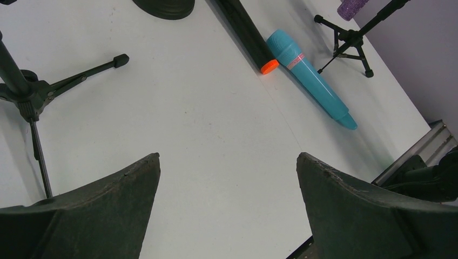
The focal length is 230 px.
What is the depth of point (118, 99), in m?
0.295
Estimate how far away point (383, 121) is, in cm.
51.4
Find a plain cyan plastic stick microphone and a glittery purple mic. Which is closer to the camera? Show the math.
Plain cyan plastic stick microphone: at (285, 48), depth ≈ 41.6 cm
Glittery purple mic: at (347, 11), depth ≈ 48.4 cm
Comparison: 41.6 < 48.4
Answer: plain cyan plastic stick microphone
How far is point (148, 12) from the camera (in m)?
0.368
